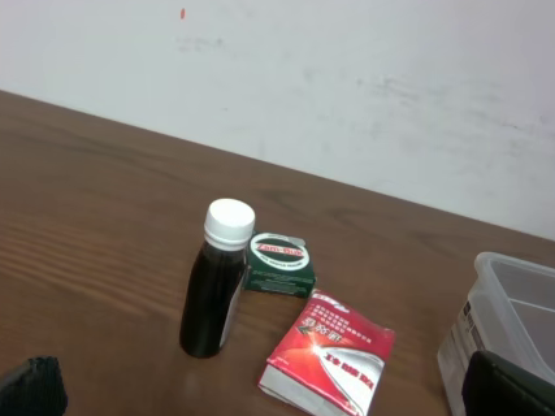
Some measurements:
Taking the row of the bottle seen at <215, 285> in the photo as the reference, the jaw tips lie below it.
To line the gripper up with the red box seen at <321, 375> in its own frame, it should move 1.7 inches to the right and 5.2 inches down.
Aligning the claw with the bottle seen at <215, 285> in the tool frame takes 1.0 inches to the left and 3.1 inches down.
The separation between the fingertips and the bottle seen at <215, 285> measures 6.8 inches.
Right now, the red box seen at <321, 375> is 7.4 inches from the gripper tips.
